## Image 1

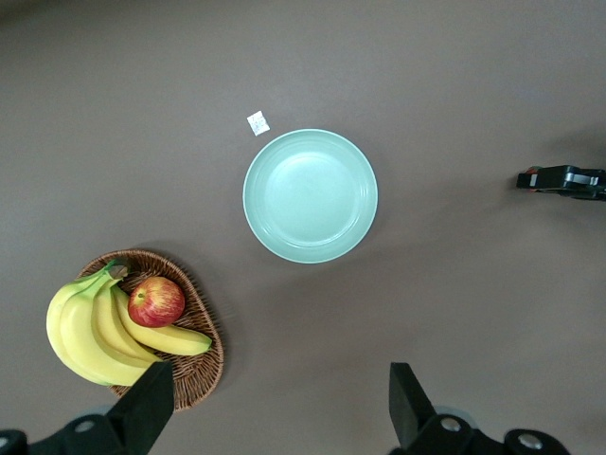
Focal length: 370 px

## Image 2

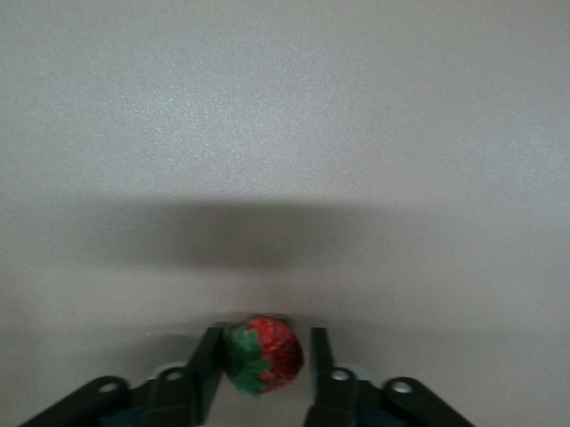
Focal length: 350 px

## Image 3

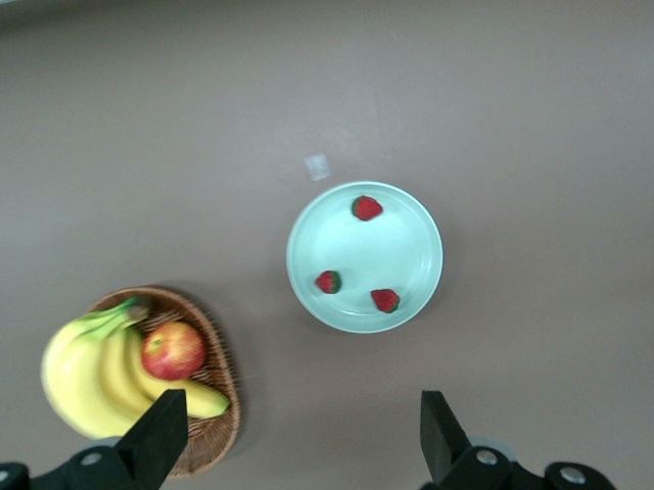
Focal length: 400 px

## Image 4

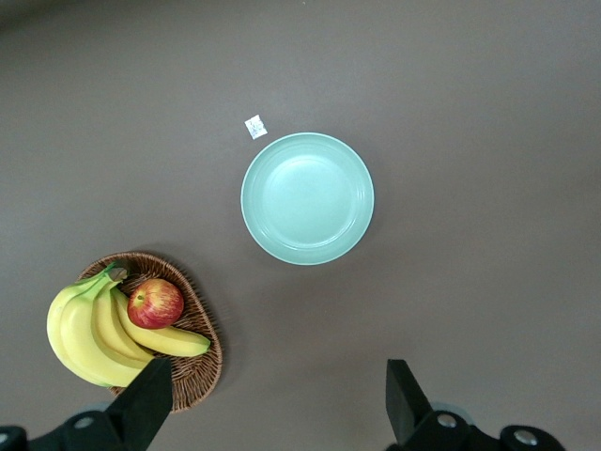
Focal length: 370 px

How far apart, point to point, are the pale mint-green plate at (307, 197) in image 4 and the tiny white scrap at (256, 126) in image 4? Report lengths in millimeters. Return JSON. {"value_mm": 131}
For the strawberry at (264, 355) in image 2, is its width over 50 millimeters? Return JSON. {"value": false}
